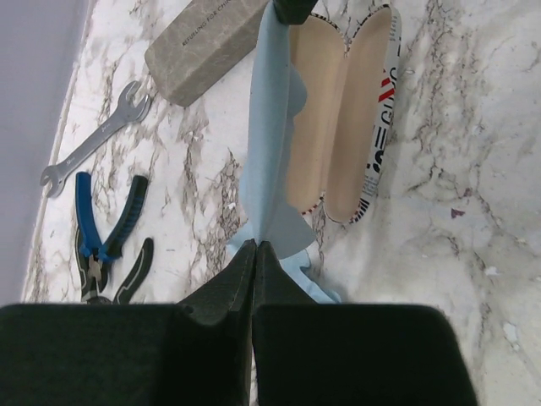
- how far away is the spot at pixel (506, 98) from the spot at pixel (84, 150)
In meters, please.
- The distance is about 0.458 meters.
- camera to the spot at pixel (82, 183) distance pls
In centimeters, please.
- I'd say 42.2 centimeters.
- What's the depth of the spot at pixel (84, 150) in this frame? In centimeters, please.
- The spot at pixel (84, 150) sits about 43.1 centimeters away.
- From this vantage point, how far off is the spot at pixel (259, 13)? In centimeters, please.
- Roughly 29.1 centimeters from the viewpoint.
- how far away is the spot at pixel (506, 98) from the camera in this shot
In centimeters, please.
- 23.2 centimeters or so.
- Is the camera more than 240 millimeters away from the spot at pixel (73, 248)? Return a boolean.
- true
